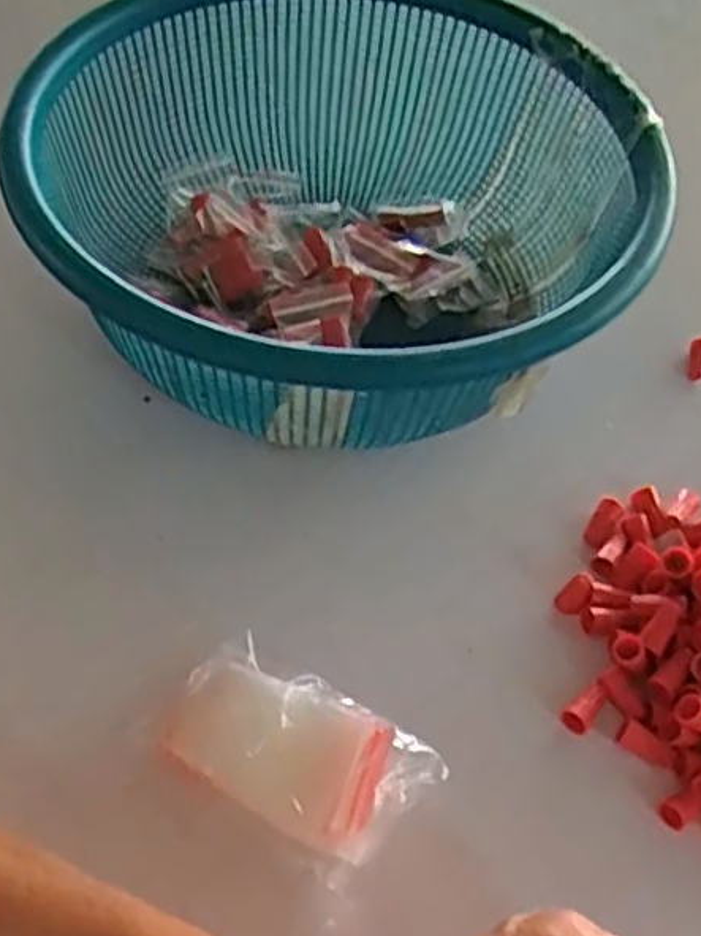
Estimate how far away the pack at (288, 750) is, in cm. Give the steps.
Edges: (188, 677), (408, 810)
Physical size ≈ 9.6 cm
Size in pixels = √((408 − 188)² + (810 − 677)²) = 257 px
Focal length ≈ 960 px
Depth = focal length × physical size / size in pixels = 960 × 9.6 / 257 = 35.9 cm
